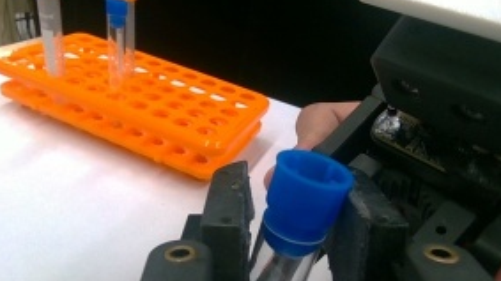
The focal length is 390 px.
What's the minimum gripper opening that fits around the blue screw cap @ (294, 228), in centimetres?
1.6 centimetres, roughly.
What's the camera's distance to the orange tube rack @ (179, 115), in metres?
I'd say 0.329 metres.
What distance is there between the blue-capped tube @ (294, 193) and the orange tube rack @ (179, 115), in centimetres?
approx 26.4 centimetres
